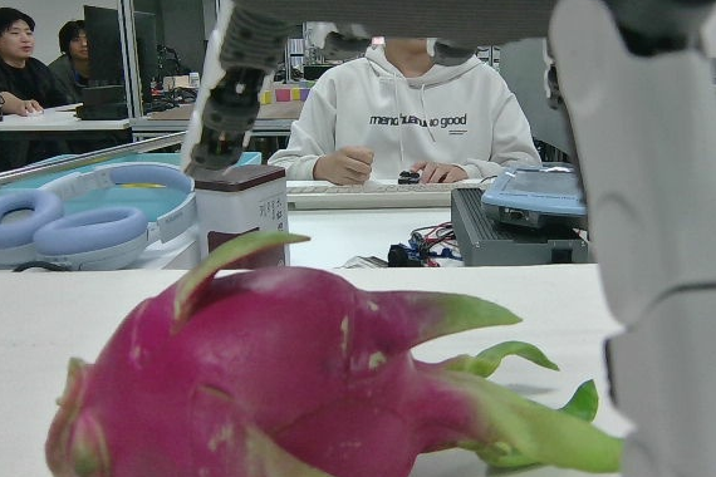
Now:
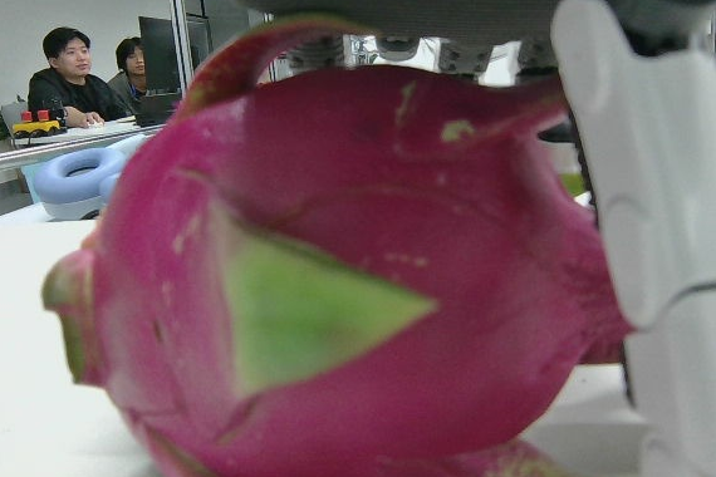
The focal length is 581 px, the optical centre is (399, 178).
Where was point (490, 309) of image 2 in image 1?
out of view
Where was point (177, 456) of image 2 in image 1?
out of view
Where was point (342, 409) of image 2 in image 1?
out of view
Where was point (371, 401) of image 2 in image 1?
out of view
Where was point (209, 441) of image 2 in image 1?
out of view
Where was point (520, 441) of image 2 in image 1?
out of view
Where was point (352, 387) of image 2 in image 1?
out of view
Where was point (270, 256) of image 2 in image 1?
out of view
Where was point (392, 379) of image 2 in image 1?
out of view
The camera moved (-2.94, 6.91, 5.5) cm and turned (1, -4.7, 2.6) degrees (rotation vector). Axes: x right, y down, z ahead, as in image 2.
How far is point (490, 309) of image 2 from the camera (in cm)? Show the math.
Same point in image 1: out of view, so can't triangulate
Depth by eye ≈ 9.5 cm
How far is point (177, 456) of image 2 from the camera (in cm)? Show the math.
Same point in image 1: out of view, so can't triangulate
Depth by eye ≈ 11.7 cm
